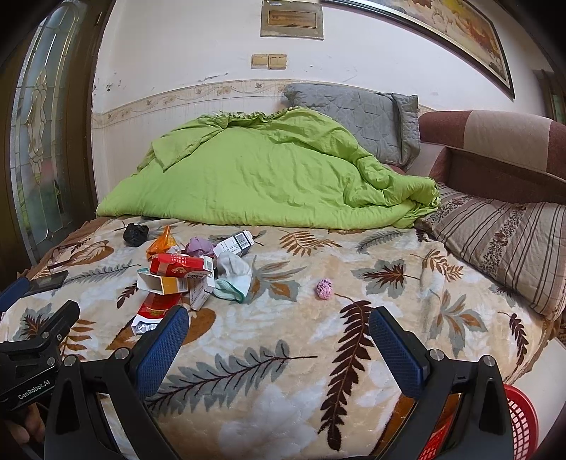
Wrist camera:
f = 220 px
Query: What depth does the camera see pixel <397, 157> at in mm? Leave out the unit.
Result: 869
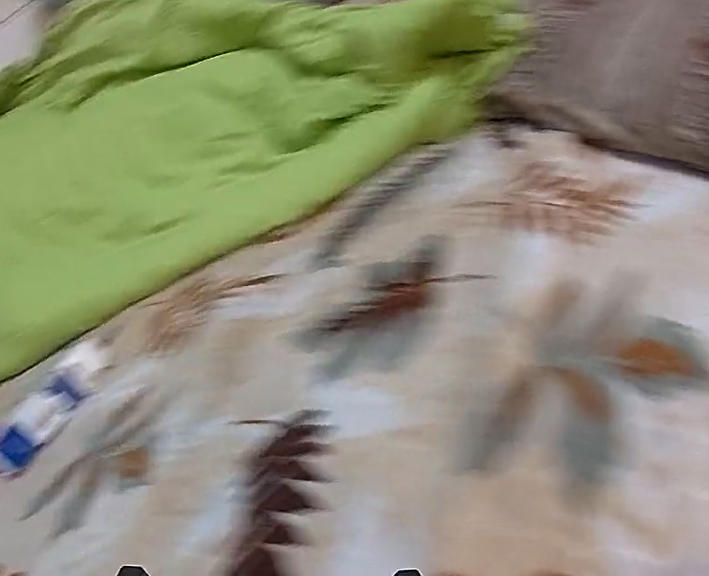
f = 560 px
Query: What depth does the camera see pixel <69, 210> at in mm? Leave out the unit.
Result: 688
